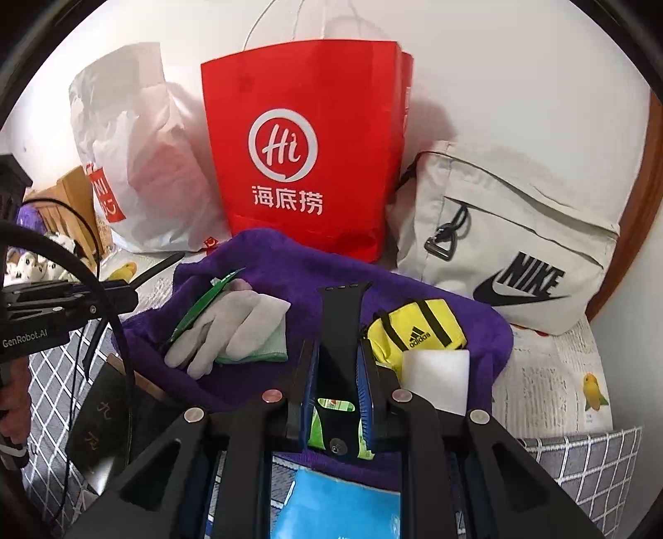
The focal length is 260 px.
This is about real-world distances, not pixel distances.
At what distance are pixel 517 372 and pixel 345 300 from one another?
0.815ft

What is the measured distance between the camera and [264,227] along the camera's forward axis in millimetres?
325

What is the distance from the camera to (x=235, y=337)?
0.216 metres

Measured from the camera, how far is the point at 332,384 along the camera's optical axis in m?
0.113

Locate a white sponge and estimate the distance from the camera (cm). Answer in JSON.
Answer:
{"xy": [435, 373], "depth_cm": 17.3}

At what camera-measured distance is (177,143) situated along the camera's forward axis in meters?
0.268

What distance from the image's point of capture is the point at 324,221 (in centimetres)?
28.7

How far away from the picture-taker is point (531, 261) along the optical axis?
22.1 centimetres

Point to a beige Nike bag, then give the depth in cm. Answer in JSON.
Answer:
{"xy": [509, 236], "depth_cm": 22.3}

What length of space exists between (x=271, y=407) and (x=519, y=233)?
0.909 feet

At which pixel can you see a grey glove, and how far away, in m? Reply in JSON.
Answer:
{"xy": [236, 323], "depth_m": 0.225}

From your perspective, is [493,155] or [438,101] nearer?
[493,155]

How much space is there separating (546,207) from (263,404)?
0.321m

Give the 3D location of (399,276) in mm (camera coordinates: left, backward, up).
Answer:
(-70, -279, 6)

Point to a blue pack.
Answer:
(335, 506)

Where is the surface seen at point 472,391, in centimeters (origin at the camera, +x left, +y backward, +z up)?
(-12.2, -19.1, -9.9)

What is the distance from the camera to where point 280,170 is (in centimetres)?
25.9

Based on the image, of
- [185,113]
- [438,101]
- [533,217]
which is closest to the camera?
[533,217]

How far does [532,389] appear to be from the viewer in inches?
8.29

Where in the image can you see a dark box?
(103, 414)

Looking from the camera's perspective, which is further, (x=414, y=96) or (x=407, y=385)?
(x=414, y=96)

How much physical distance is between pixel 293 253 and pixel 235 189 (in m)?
0.118
